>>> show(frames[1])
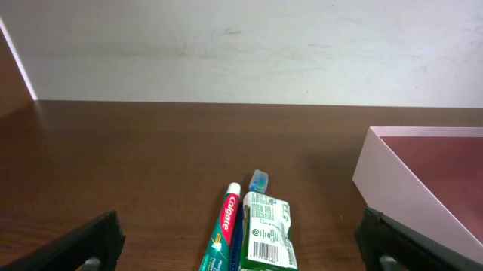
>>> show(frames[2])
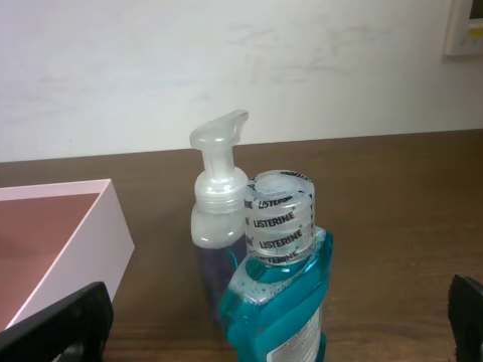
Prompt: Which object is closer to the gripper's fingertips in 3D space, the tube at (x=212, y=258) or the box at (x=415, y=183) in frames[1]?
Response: the tube

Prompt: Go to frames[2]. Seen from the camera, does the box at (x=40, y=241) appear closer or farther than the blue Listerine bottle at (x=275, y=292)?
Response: farther

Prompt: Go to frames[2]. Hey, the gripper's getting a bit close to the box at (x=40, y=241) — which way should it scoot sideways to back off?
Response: right

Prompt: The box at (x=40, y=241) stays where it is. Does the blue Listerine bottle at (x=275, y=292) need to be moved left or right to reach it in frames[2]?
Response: left

